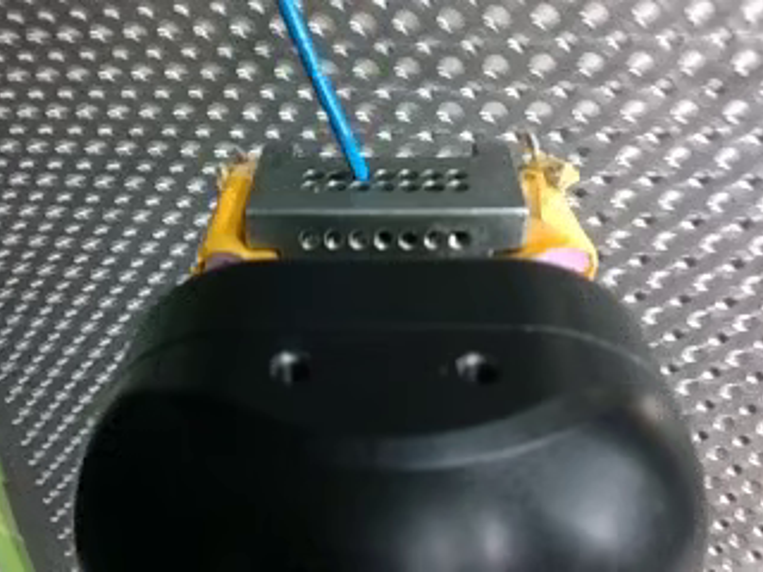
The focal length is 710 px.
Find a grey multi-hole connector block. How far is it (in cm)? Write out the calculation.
Position in the image: (439, 206)
Opposite edges: (249, 199), (525, 199)
Size in the image = 525 − 249 = 276 px
Physical size ≈ 4.8 cm
Depth = focal length × physical size ÷ size in the image = 710 × 4.8 ÷ 276 = 12.3 cm
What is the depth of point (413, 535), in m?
0.067
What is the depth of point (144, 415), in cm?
7.8
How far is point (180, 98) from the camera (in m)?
0.371
